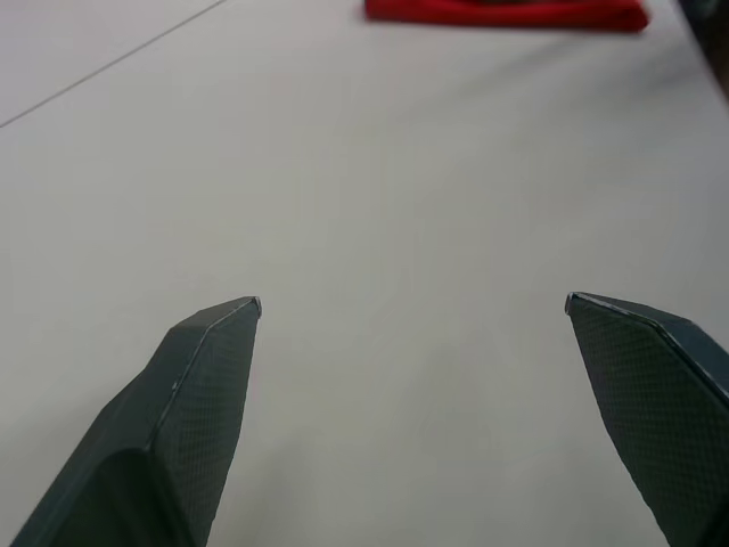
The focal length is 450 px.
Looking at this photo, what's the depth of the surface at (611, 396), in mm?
82 mm
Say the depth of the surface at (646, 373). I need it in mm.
72 mm
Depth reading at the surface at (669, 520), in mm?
67 mm
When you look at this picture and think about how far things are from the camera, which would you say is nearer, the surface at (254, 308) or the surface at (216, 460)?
the surface at (216, 460)
